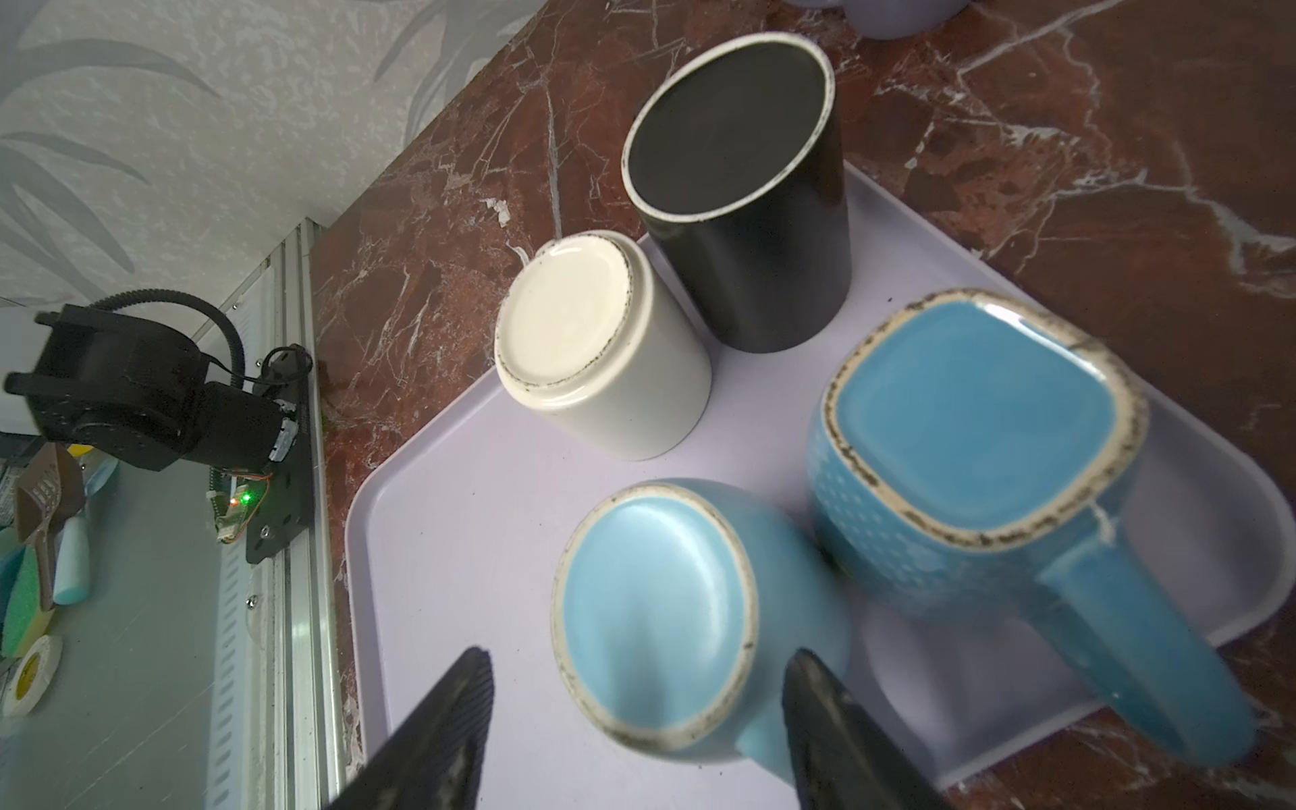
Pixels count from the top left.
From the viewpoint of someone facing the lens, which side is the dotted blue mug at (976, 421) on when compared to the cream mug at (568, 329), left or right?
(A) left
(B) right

(A)

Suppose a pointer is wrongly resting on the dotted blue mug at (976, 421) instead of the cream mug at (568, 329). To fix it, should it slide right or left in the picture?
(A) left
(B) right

(A)

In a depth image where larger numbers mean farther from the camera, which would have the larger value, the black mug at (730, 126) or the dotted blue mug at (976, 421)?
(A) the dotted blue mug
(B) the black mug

(B)

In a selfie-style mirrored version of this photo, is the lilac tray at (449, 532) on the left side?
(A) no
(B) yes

(A)

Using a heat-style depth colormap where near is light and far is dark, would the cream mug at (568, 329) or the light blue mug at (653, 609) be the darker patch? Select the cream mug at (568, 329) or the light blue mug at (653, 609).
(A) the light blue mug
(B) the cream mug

(B)

